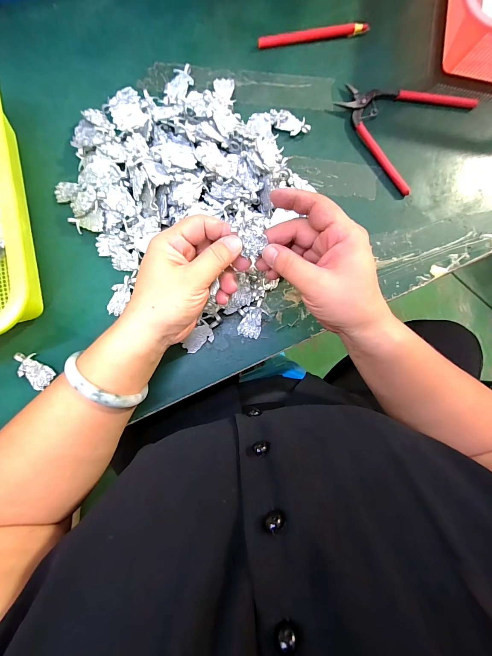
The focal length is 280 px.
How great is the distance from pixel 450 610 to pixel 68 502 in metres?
0.251

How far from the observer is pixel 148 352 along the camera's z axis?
0.223 m

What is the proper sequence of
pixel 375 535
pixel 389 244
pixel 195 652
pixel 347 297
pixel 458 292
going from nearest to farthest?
1. pixel 195 652
2. pixel 375 535
3. pixel 347 297
4. pixel 389 244
5. pixel 458 292

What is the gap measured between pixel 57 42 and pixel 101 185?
21.2 centimetres

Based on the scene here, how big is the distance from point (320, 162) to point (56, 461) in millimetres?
393

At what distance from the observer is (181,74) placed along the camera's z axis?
331mm

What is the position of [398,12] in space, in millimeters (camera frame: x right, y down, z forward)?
(195, -405, 362)

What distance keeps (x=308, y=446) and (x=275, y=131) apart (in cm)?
33.6

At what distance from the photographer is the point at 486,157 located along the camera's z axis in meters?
0.342

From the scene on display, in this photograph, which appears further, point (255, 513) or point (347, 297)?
point (347, 297)

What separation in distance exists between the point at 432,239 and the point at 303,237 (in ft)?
0.650

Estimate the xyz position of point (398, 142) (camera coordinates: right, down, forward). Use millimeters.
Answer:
(185, -225, 342)

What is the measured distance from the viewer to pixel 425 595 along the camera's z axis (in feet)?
0.407

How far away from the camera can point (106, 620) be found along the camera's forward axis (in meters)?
0.128

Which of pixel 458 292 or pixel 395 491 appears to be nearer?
pixel 395 491

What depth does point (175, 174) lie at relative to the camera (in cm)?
28.5

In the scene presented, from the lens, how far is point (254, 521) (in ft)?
0.483

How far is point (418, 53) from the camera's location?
1.172 ft

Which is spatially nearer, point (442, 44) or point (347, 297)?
point (347, 297)

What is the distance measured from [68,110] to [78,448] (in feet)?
1.205

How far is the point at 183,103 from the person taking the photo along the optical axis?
291 mm

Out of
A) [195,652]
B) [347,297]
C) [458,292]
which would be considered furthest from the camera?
[458,292]

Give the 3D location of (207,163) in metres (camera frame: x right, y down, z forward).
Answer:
(-0.038, -0.163, 0.280)
